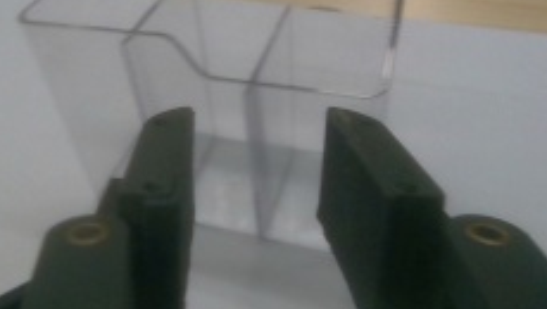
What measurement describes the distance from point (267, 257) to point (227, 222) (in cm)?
2.3

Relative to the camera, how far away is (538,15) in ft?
1.227

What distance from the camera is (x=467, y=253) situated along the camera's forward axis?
0.066 m

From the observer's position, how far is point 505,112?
27.7 centimetres

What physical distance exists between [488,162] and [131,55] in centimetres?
17.2

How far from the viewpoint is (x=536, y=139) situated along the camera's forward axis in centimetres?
26.4

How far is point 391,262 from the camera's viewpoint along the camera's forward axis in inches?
2.97

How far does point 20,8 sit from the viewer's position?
1.277 ft

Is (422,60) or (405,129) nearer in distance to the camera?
(405,129)

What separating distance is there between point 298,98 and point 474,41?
203 mm

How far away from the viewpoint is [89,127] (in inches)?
8.33

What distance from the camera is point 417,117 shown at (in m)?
0.278

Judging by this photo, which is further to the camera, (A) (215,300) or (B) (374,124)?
(A) (215,300)

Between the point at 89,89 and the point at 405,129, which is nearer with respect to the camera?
the point at 89,89

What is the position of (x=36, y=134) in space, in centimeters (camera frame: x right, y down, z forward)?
(-13.5, -1.1, 28.1)

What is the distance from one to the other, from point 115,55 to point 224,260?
0.316ft

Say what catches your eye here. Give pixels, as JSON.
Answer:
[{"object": "organizer", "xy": [222, 32]}]

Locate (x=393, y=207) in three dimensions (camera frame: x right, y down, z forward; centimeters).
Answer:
(1.6, 0.7, 7.2)
